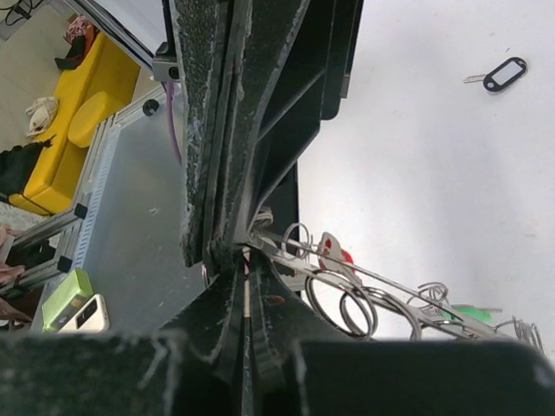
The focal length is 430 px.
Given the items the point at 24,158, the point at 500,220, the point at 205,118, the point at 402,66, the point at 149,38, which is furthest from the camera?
the point at 24,158

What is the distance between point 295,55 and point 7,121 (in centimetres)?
303.4

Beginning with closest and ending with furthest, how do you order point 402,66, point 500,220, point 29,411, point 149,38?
1. point 29,411
2. point 500,220
3. point 149,38
4. point 402,66

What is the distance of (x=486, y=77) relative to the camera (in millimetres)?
467

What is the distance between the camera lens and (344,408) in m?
0.030

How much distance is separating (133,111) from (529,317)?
89.5 cm

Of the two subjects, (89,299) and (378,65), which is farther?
(89,299)

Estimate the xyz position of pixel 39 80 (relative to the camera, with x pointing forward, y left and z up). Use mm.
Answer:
(2867, 1652, 886)

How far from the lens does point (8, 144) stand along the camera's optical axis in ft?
8.414

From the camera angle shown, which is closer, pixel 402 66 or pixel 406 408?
pixel 406 408

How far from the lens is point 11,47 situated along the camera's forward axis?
2739 millimetres

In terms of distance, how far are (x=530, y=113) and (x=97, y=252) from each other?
694 mm

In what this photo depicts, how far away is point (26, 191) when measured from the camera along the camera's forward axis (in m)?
2.343

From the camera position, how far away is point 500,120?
0.450 metres

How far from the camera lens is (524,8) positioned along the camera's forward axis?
50.2 centimetres

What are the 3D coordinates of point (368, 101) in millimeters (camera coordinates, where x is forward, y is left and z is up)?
(571, -119, 140)

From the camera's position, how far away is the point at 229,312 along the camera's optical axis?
3.48 inches

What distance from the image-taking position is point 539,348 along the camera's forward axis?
0.337 m

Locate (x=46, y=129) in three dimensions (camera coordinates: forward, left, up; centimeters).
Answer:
(259.4, 144.7, 49.3)

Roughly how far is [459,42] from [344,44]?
1.470 feet

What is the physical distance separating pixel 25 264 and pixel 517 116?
3.163 ft

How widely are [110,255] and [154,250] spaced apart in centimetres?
12.1

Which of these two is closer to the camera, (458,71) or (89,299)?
(458,71)
